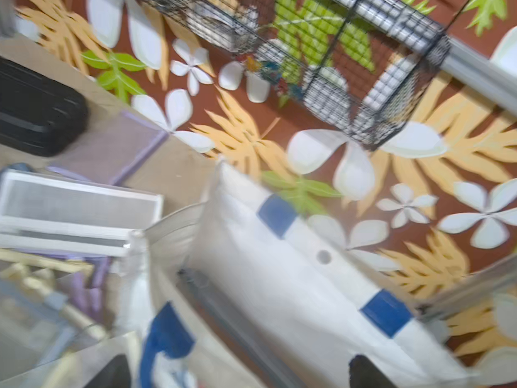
Prompt: How far do the fingertips need to slide left or right to match up with the white blue-handled canvas bag seen at (325,316)?
(a) 3.8in right
(b) 3.8in left
Response: (a) 3.8in right

Prompt: What left-right shift would put the TCP in line with the blue handle seen at (170,340)?
(a) 2.0in right
(b) 2.0in left
Response: (b) 2.0in left

Prompt: How far should the end effector advance along its axis to be level with the blue handle seen at (170,340)?
(a) 3.2in
(b) 10.5in
(c) 5.8in
(d) 19.0in
Response: (a) 3.2in

Prompt: Along the approach axis only, how far from the fingertips to the white blue-handled canvas bag seen at (325,316)?
(a) 3.3in
(b) 6.8in
Response: (b) 6.8in

